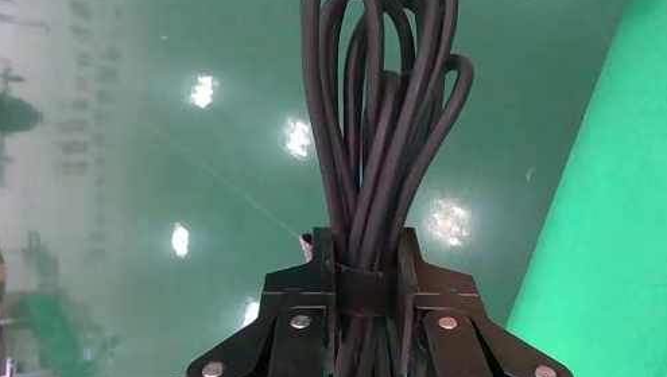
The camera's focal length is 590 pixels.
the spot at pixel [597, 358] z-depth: 40 cm.
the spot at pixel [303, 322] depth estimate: 12 cm.
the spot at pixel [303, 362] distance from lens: 11 cm.
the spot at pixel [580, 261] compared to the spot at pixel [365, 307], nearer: The spot at pixel [365, 307].
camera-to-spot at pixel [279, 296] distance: 13 cm.
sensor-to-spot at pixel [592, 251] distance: 40 cm.
